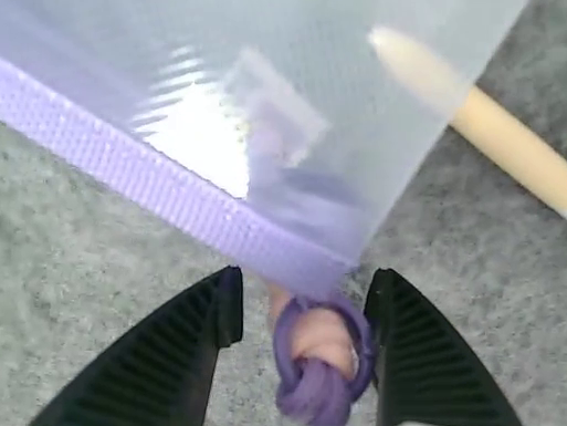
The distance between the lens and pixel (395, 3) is 4.5 inches.
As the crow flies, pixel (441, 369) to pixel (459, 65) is 2.8 inches.
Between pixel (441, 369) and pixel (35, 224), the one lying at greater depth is pixel (35, 224).
